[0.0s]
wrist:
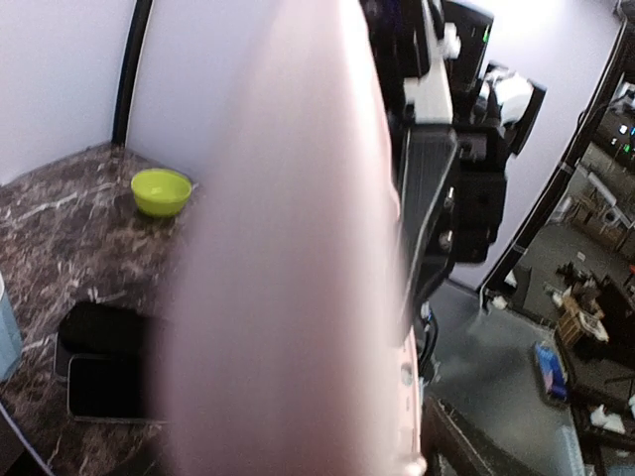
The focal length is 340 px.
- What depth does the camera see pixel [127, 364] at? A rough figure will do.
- around 323 mm
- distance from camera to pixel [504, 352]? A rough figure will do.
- around 580 mm
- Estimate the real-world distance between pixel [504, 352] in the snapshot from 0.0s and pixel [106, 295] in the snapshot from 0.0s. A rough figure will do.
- around 704 mm
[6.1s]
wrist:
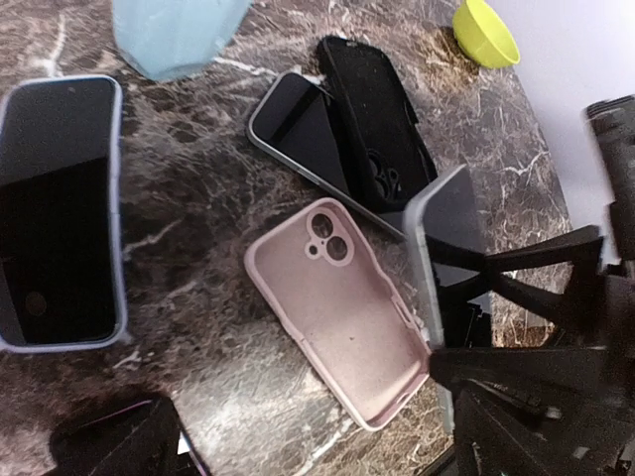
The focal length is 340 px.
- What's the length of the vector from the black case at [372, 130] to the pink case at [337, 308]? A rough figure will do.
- around 133 mm
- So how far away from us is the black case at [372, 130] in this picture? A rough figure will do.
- around 245 mm
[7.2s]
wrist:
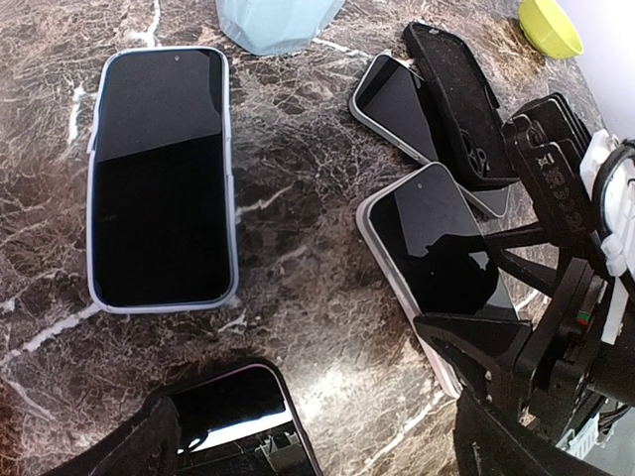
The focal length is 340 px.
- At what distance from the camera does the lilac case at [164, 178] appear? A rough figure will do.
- around 158 mm
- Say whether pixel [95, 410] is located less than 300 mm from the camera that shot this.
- yes
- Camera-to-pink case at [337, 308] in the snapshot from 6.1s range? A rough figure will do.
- around 217 mm
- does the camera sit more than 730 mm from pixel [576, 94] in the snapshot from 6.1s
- no
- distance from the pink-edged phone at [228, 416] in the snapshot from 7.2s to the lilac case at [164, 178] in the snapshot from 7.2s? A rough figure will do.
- around 123 mm
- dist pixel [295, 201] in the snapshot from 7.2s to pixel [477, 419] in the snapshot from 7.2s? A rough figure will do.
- around 146 mm
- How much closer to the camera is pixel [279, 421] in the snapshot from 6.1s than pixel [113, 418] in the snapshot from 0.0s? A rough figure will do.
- 85 mm
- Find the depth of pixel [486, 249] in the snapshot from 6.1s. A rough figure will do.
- around 307 mm
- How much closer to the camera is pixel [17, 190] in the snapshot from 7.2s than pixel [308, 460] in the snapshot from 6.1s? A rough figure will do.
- 47 mm
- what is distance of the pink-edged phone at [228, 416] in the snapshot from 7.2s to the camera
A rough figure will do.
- around 150 mm
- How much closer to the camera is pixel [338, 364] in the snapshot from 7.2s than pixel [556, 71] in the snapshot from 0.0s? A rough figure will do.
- 297 mm
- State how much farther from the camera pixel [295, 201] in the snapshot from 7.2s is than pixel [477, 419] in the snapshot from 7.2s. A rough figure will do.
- around 116 mm
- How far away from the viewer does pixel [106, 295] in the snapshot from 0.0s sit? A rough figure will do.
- around 400 mm
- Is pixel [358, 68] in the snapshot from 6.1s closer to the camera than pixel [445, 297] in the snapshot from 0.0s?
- yes
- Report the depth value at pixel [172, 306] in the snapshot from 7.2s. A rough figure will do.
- around 150 mm
